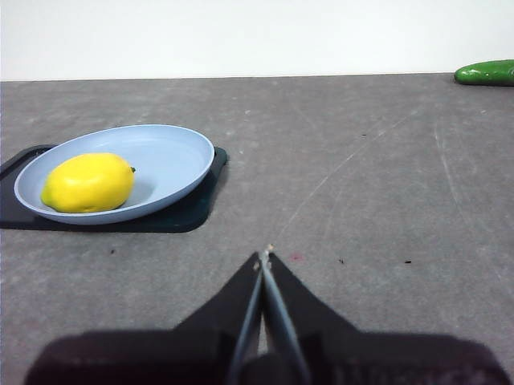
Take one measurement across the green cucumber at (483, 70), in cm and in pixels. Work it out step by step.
Real size ~ 3.9 cm
Edge pixels: (483, 62), (483, 85)
Size in pixels = 85 - 62 = 23 px
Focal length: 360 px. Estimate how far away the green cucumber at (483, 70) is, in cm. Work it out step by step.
Depth = focal length * real size / size in pixels = 360 * 3.9 / 23 = 61.0 cm
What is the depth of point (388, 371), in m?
0.05
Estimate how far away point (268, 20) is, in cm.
68.1
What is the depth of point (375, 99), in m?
0.60
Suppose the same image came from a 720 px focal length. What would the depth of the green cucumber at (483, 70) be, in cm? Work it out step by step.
Depth = focal length * real size / size in pixels = 720 * 3.9 / 23 = 122.1 cm
